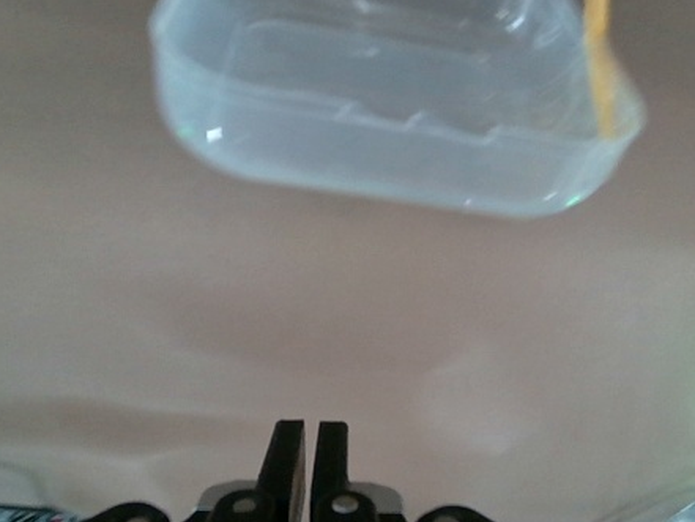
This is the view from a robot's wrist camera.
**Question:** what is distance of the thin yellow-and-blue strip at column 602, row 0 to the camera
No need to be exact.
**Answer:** 0.21 metres

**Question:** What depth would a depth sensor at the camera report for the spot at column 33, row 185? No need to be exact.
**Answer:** 0.30 metres

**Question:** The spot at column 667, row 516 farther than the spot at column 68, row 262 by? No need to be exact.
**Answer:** 0.34 metres

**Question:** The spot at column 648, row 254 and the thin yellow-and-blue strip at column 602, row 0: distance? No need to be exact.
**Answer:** 0.18 metres

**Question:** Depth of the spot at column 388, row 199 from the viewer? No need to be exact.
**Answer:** 0.31 metres

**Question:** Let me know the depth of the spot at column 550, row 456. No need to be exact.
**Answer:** 0.56 metres

